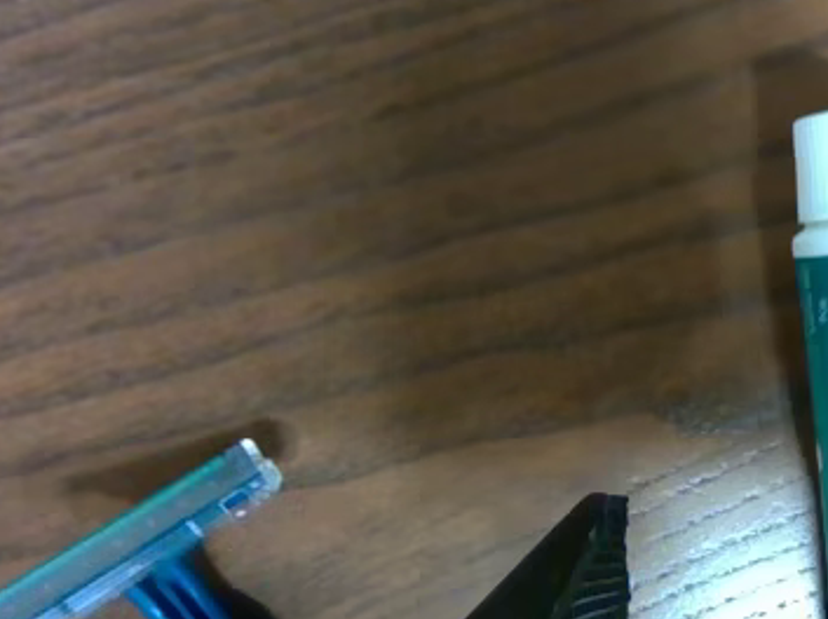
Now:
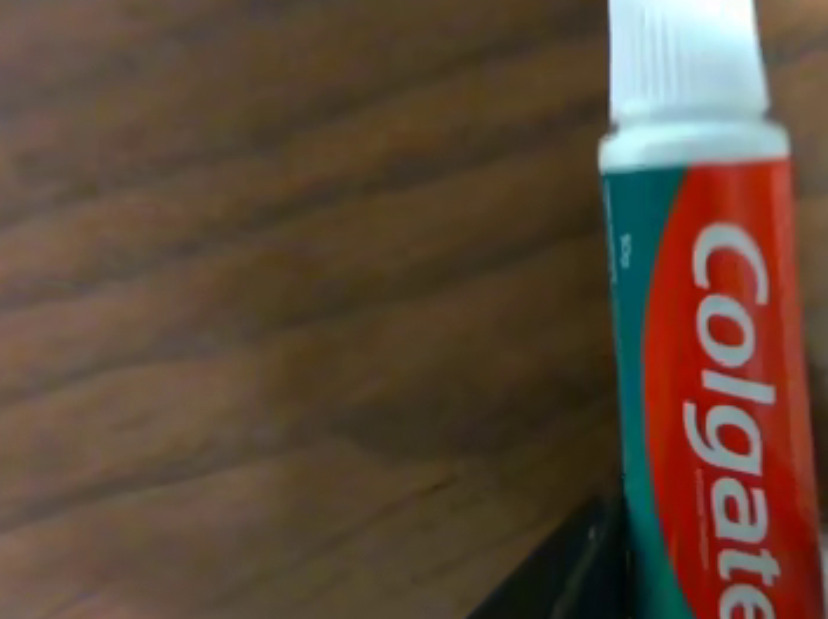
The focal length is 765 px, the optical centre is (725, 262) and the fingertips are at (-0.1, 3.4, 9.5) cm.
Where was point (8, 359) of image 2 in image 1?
[424, 340]
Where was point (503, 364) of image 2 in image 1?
[766, 371]
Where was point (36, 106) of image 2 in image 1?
[462, 165]
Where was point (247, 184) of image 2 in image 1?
[602, 227]
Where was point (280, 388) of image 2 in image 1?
[610, 374]
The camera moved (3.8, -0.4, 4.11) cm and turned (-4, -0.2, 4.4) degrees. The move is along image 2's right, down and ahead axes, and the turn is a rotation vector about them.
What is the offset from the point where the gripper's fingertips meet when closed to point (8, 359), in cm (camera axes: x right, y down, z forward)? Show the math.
Same point in image 1: (424, 340)
Lens distortion: small
Corrected for the turn = (424, 340) rotated by (4, 0.2, -4.4) degrees = (434, 309)
Parallax in x = 434 - 8 = 426 px
Pixels from centre = 434 - 725 = -291 px
Depth = (focal length × move right - pixels from centre × move ahead) / parallax = (765 × 3.8 - (-291) × 4.11) / 426 = (2907 - (-1196.01)) / 426 = 4103.01 / 426 = 9.6 cm
Right of the camera ≈ -9.2 cm
Down from the camera ≈ 1.3 cm
Offset = (right, down, depth) - fingertips = (-9.2, 1.3, 9.6) - (-0.1, 3.4, 9.5) = (-9.1, -2.1, 0.1) cm
Between the fingers? no
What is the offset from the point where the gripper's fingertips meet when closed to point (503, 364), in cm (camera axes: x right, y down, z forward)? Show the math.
Same point in image 1: (766, 371)
Lens distortion: small
Corrected for the turn = (766, 371) rotated by (4, 0.2, -4.4) degrees = (775, 313)
Parallax in x = 775 - 503 = 272 px
Pixels from centre = 775 - 725 = 50 px
Depth = (focal length × move right - pixels from centre × move ahead) / parallax = (765 × 3.8 - 50 × 4.11) / 272 = (2907 - 205.5) / 272 = 2701.5 / 272 = 9.9 cm
Right of the camera = (x - centre x) × depth / focal length = (503 - 725) × 9.9 / 765 = -2.9 cm
Down from the camera = (y - centre y) × depth / focal length = (364 - 262) × 9.9 / 765 = 1.3 cm
Offset = (right, down, depth) - fingertips = (-2.9, 1.3, 9.9) - (-0.1, 3.4, 9.5) = (-2.8, -2.1, 0.4) cm
Between the fingers? maybe
